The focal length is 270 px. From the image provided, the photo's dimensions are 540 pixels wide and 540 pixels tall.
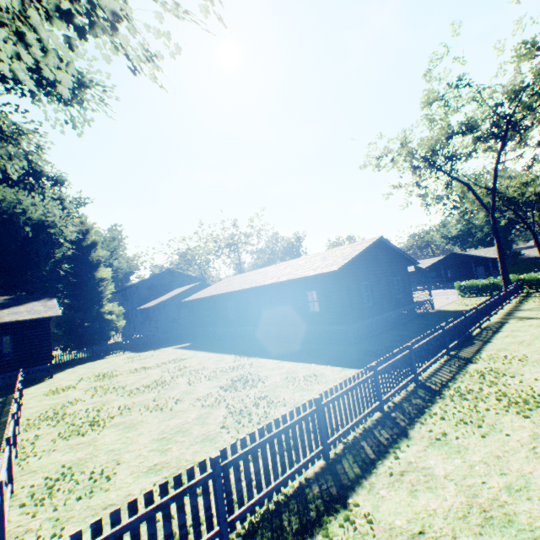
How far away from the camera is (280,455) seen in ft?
16.4

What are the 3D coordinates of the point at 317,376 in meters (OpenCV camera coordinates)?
(1.95, 4.37, 11.06)

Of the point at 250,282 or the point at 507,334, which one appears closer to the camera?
the point at 507,334

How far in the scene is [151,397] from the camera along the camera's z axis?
38.2 feet

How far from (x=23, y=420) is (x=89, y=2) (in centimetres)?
1485

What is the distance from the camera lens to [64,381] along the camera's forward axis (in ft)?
58.4

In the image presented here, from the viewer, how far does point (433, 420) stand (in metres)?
6.58

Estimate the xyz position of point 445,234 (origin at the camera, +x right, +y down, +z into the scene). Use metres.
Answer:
(47.48, -9.68, 72.88)

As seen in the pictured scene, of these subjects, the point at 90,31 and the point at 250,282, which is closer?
the point at 90,31

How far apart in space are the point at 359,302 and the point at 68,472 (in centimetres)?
1554

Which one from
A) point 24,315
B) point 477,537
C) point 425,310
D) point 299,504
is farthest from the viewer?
point 425,310

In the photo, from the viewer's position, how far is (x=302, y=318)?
19.2 metres

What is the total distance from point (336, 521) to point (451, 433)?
350 cm

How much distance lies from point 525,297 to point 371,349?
21.2 m

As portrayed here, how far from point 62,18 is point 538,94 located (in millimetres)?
31129

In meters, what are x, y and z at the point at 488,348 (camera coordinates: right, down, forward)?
(9.31, 3.35, 11.48)

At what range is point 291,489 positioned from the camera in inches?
196

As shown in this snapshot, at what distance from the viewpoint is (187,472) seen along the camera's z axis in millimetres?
3885

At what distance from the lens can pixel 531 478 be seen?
4414 mm

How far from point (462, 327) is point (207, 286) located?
2947 cm

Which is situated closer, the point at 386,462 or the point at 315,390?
the point at 386,462

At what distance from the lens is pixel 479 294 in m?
31.2

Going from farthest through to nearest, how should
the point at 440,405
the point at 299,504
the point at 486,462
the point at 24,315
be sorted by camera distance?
the point at 24,315 → the point at 440,405 → the point at 486,462 → the point at 299,504
